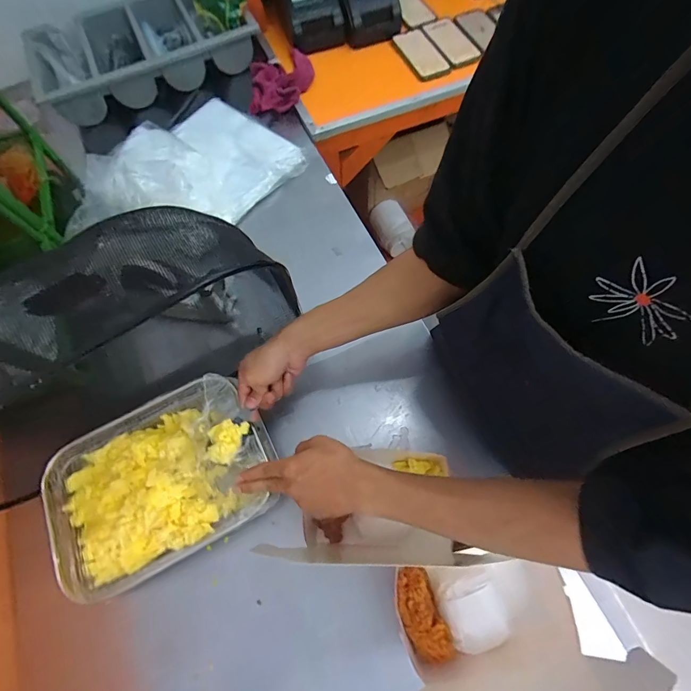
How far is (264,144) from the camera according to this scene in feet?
2.455

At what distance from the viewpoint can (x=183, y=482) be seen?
50.7 cm

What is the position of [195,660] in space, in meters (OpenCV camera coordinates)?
(-0.189, 0.398, 0.474)

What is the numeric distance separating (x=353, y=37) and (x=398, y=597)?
1057 millimetres

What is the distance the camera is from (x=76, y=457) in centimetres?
53.0

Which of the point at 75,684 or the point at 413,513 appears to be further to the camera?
the point at 75,684

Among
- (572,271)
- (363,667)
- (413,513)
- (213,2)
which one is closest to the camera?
(413,513)

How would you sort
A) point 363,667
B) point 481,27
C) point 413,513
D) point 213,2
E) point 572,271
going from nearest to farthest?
point 413,513, point 572,271, point 363,667, point 213,2, point 481,27

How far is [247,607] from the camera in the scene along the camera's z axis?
487mm

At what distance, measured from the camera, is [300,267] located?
835 millimetres

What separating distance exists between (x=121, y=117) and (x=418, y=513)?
104.9cm

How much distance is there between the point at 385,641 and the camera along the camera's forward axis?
1.538ft

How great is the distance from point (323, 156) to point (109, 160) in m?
0.420

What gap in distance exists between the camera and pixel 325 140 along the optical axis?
0.805m

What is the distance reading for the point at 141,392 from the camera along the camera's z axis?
2.214 ft

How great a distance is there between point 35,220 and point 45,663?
0.675 metres

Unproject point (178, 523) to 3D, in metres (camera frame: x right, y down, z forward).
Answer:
(-0.219, 0.235, 0.494)

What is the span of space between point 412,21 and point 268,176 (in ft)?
1.744

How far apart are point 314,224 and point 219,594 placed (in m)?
0.675

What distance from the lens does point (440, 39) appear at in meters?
0.909

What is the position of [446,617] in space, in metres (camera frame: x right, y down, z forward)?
(0.118, 0.318, 0.438)

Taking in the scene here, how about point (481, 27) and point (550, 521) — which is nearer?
point (550, 521)

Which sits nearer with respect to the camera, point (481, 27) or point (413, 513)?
point (413, 513)
